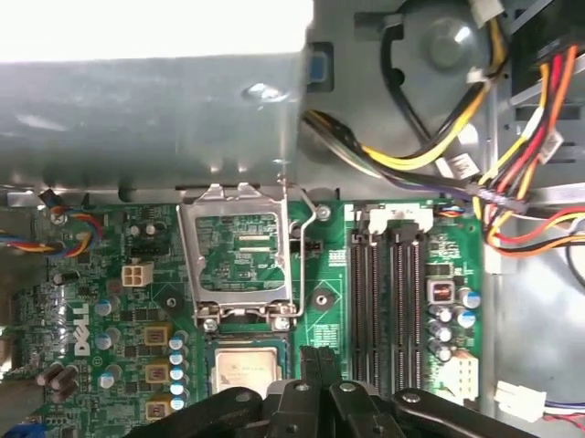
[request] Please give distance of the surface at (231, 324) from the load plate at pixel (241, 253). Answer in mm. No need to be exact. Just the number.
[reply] 36
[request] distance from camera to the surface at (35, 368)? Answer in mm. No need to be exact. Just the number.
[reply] 180
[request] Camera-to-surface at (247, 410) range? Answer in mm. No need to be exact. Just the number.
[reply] 96
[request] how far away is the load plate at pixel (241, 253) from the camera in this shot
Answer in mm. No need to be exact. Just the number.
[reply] 180
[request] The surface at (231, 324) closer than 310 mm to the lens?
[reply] yes
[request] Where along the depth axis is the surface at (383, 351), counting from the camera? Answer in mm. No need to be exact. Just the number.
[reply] 176
